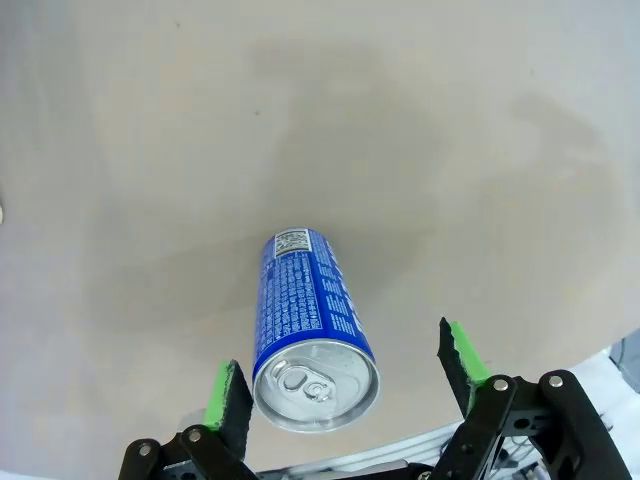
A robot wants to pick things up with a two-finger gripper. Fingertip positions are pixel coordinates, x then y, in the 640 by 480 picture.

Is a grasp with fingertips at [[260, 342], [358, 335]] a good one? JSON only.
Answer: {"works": false, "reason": "too_narrow"}

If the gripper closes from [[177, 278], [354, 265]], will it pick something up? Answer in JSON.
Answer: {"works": false, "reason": "slips"}

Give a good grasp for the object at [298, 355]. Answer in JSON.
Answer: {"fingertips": [[231, 358], [389, 335]]}

